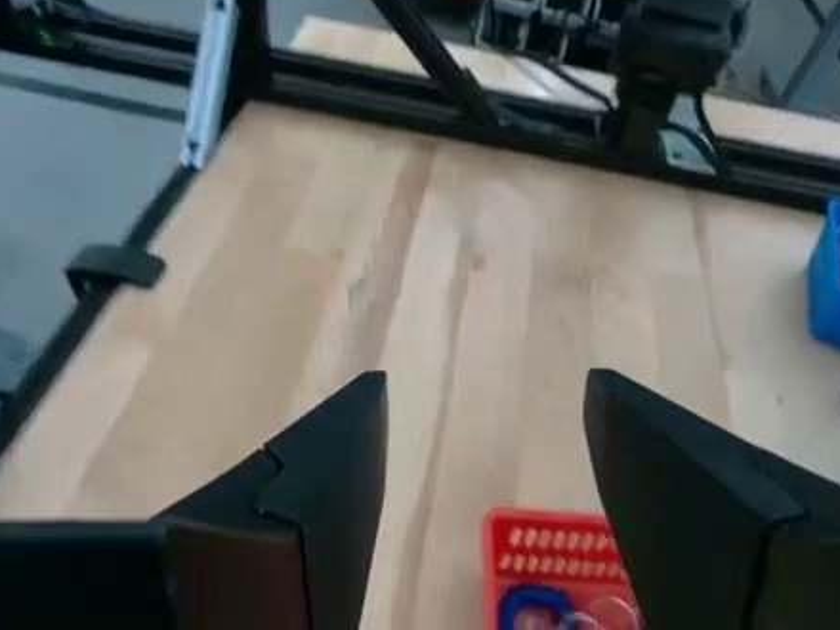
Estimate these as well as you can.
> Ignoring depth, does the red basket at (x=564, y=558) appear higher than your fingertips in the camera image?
No.
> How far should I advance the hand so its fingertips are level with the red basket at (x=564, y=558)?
14.5cm.
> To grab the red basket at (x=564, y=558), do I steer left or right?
Right.
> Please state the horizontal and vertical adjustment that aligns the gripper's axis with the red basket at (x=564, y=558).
5.9cm to the right and 17.8cm down.
